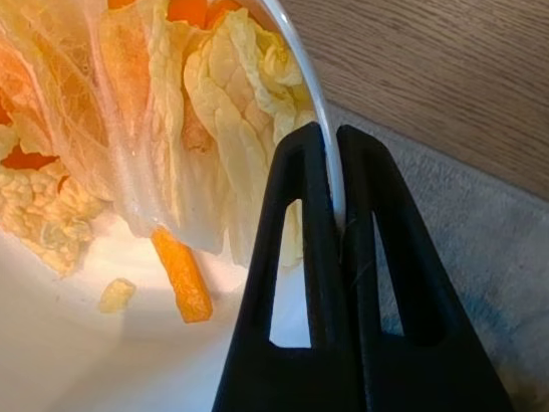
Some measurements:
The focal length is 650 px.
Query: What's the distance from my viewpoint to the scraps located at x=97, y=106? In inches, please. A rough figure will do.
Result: Maybe 5 in.
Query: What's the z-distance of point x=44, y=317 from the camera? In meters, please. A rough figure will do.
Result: Estimated at 0.16 m.
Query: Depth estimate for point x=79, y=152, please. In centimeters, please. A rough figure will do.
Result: It's about 14 cm away.
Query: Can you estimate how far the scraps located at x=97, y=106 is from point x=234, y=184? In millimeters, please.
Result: Straight line: 33 mm.
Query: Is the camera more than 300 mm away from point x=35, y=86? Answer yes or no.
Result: no
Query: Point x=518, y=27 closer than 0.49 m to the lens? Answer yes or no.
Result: no
